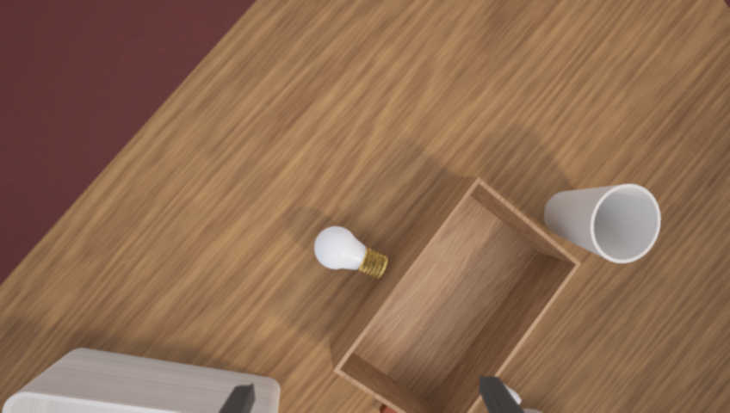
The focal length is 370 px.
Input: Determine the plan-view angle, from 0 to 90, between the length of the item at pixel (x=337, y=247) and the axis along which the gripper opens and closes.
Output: approximately 27°
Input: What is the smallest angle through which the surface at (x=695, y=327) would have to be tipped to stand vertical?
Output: approximately 90°
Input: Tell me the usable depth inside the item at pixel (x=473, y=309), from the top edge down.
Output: approximately 0.060 m
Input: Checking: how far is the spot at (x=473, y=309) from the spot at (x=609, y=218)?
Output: approximately 0.180 m
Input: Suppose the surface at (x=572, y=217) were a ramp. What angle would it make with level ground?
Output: approximately 82°
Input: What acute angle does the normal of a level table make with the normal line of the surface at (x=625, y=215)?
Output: approximately 82°
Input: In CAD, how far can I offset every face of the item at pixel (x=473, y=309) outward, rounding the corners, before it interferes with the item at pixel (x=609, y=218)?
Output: approximately 0.016 m
